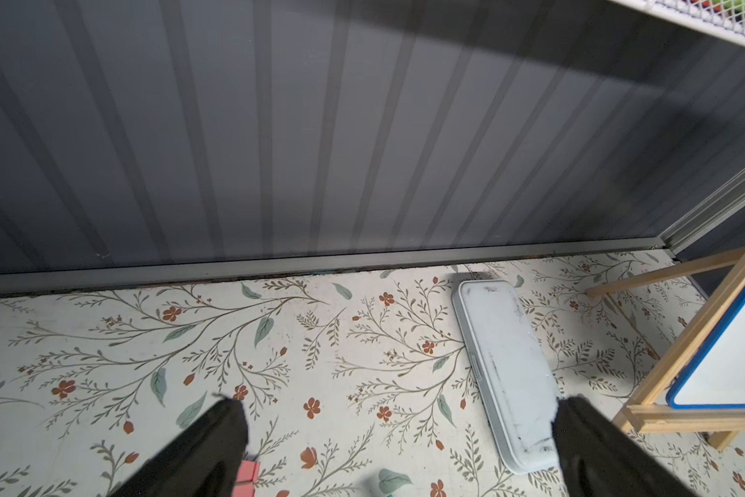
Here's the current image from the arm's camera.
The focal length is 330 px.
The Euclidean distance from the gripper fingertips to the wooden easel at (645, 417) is 14.1in.
